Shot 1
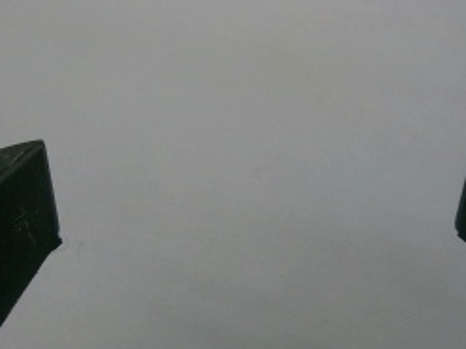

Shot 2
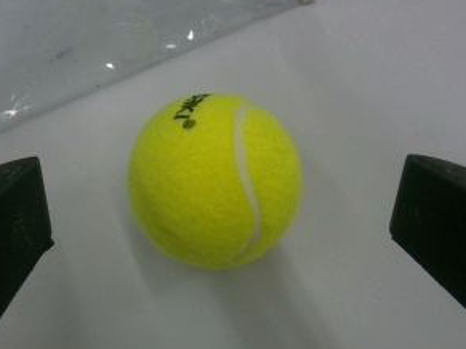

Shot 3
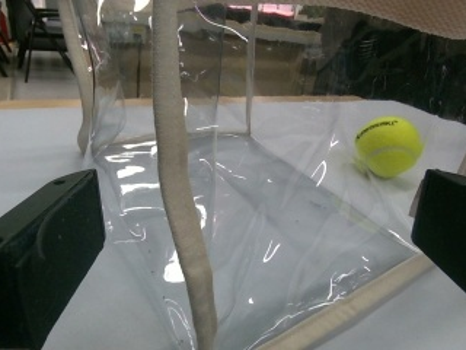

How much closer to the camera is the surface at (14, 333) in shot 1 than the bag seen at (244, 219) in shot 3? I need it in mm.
115 millimeters
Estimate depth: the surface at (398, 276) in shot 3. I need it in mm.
220 millimeters
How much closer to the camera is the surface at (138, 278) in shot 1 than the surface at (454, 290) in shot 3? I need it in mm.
67 millimeters
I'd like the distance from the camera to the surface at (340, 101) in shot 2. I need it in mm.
199 millimeters
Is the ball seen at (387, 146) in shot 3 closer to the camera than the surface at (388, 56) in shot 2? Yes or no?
No
